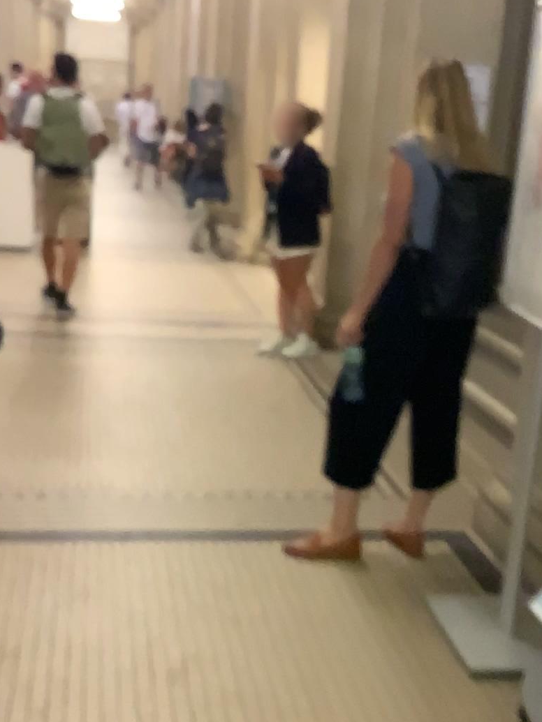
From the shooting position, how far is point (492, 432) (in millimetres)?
4632

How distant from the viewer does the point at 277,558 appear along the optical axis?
12.5 ft

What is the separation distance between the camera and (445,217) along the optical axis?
11.8ft

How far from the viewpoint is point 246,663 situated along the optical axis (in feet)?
10.1

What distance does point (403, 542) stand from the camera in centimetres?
393

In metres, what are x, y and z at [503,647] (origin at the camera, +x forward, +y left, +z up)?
(3.14, -0.65, -0.81)

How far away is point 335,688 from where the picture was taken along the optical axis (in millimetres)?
2946

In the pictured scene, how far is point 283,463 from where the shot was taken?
484cm

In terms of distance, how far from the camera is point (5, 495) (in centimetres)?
426

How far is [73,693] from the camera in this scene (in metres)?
2.84
